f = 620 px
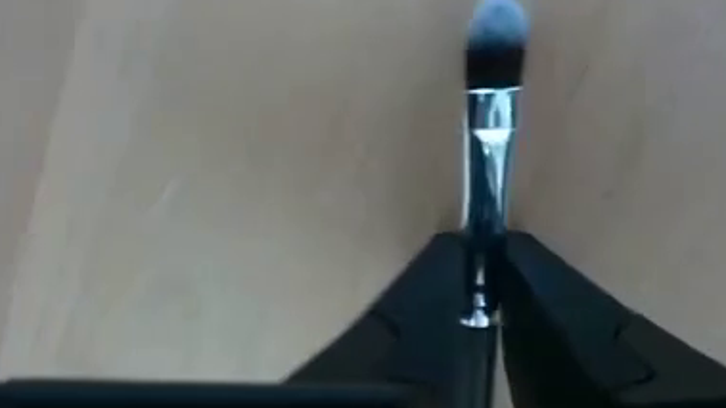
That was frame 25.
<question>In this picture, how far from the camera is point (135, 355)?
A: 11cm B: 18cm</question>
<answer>A</answer>
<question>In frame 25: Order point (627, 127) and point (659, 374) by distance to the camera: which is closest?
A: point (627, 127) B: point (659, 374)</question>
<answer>B</answer>
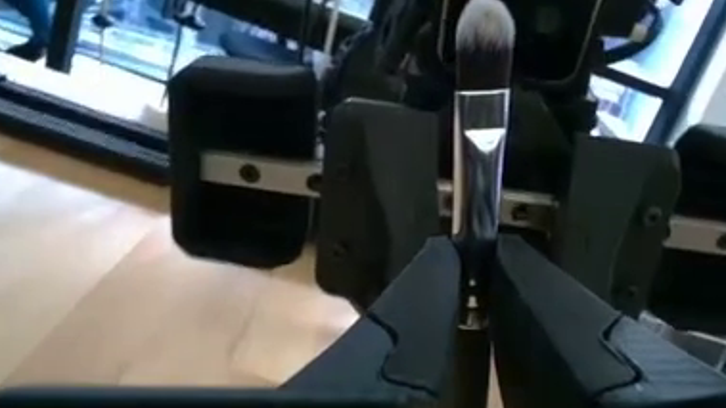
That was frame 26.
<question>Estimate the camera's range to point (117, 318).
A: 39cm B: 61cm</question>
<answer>A</answer>
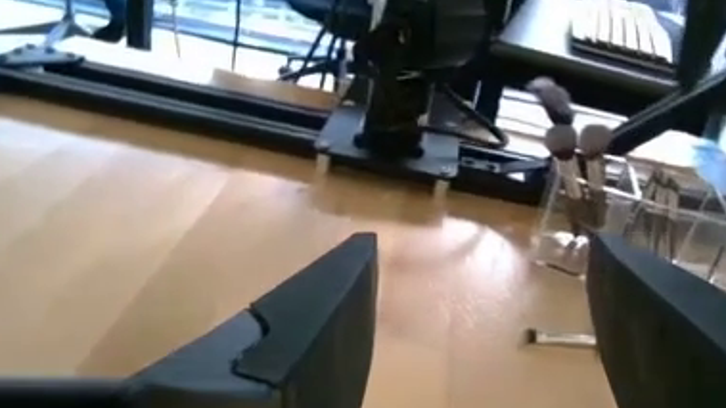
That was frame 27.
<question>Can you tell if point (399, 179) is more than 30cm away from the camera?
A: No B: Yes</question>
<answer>B</answer>
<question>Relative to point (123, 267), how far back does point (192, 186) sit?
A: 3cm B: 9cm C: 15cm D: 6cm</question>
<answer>B</answer>
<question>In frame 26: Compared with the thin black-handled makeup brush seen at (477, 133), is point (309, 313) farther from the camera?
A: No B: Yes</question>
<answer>B</answer>
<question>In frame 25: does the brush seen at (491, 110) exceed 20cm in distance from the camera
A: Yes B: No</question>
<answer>B</answer>
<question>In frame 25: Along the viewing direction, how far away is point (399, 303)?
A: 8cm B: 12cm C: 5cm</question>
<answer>A</answer>
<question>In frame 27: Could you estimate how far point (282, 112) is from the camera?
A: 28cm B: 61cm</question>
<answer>B</answer>
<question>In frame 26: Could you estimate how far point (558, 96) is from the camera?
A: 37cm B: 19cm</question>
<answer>B</answer>
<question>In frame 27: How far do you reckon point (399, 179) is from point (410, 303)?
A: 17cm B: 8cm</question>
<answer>A</answer>
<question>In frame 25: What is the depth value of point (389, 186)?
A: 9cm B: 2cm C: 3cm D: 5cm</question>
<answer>A</answer>
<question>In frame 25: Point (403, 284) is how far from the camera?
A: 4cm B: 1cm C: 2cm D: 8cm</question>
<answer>D</answer>
